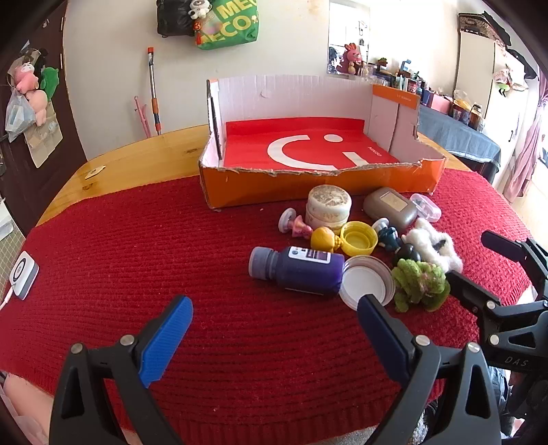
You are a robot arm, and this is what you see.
What distance is the purple bottle @ [301, 270] from the camera at?
[A] 11.7 centimeters [B] 5.5 centimeters
Answer:
A
What distance separates the point at [347, 290] from the camera?
[A] 53.9 centimeters [B] 26.1 centimeters [C] 12.6 centimeters
Answer:
C
I want to know how far the point at [357, 170] is from the camera.
[A] 49.3 centimeters [B] 16.1 centimeters [C] 28.2 centimeters
Answer:
B
What's the depth to the point at [260, 130]?
[A] 54.0 centimeters [B] 32.7 centimeters [C] 89.4 centimeters
Answer:
B
Camera distance of the point at [287, 289]?
[A] 7.7 centimeters [B] 13.8 centimeters
Answer:
B
Tell me the distance from the viewpoint to the point at [190, 242].
[A] 24.9 centimeters [B] 16.6 centimeters
Answer:
B
Is the gap between the camera and the point at [315, 232] smaller than 8 centimeters?
[A] No [B] Yes
Answer:
A
